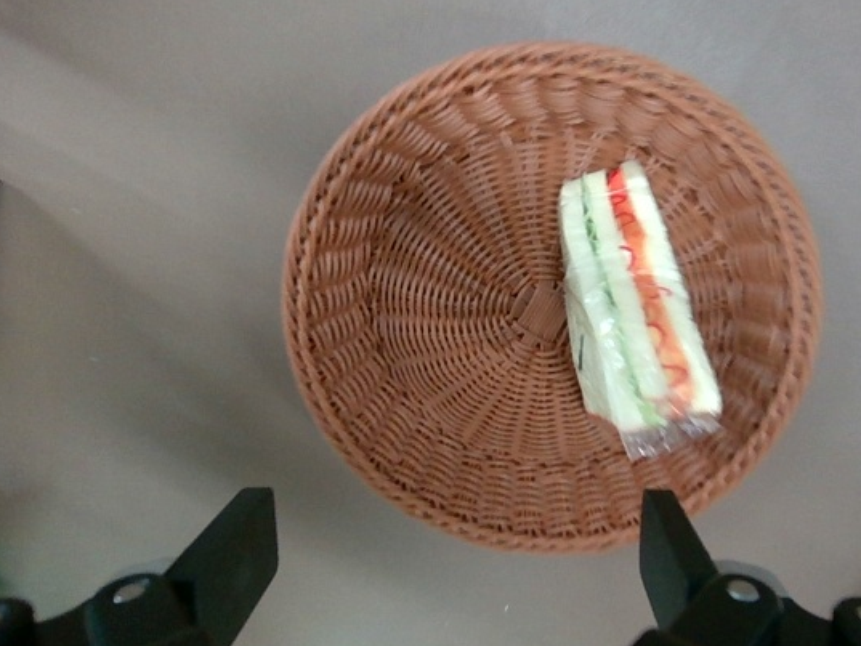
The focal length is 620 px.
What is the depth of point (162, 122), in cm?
38.2
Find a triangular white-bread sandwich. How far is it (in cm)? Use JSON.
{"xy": [645, 375], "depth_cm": 27.3}
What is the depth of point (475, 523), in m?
0.383
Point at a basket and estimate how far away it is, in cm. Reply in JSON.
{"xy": [425, 306], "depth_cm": 38.4}
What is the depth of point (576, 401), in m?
0.389
